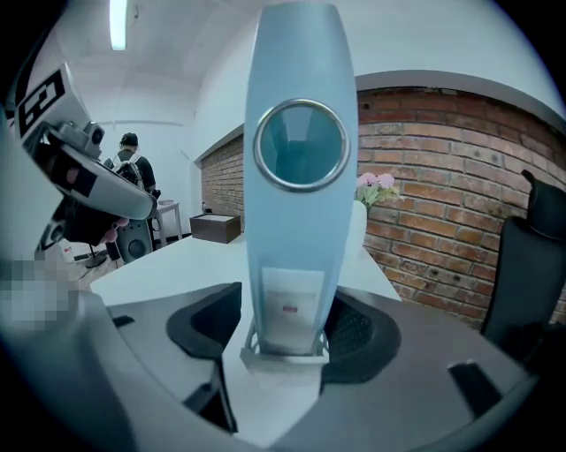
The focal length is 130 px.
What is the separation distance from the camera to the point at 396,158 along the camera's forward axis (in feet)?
1.26

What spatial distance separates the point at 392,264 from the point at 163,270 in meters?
0.81

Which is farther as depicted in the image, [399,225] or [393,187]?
[399,225]

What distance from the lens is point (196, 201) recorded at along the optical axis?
2.13 m

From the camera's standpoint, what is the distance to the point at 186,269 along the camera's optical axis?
0.33 metres

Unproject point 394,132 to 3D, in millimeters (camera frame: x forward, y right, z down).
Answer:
(362, 426, -341)

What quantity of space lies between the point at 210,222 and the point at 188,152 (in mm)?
2254

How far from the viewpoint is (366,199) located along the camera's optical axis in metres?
0.38

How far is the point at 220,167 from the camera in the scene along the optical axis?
142.6 cm

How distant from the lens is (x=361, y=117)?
0.43 meters

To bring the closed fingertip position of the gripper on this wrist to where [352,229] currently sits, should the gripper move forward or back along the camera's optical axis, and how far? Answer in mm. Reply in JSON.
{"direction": "forward", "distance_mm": 308}

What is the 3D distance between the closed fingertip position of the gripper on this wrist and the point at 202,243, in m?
0.52

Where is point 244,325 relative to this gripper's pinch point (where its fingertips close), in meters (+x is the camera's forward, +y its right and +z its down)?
(0.089, -0.062, 0.130)

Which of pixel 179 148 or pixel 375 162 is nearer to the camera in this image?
pixel 375 162

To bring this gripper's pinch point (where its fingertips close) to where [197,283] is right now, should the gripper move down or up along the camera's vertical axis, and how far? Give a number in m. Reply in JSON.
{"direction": "down", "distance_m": 0.101}

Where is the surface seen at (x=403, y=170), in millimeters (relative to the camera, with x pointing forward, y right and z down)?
(375, 444, -189)

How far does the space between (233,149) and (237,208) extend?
589 mm

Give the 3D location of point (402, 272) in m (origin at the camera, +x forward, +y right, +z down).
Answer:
(0.414, 0.484, 0.205)

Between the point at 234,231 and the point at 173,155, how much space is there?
2286 mm

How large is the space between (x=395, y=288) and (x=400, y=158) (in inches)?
20.76

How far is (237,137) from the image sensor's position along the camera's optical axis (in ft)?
3.60

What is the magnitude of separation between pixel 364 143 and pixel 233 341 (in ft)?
2.37

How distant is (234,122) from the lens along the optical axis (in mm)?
852

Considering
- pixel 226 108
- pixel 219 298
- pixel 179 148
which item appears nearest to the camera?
pixel 219 298

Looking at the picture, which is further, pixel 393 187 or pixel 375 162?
pixel 375 162

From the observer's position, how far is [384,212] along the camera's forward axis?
451 mm

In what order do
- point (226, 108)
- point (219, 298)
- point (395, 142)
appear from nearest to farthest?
point (219, 298)
point (395, 142)
point (226, 108)
